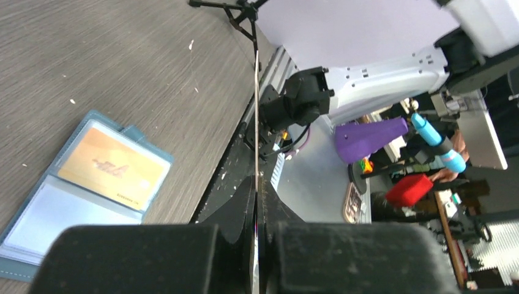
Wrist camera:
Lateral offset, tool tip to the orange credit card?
6.0 inches left

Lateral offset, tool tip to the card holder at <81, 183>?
6.5 inches left

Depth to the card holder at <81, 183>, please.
9.8 inches

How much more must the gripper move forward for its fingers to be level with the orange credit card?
2.9 inches

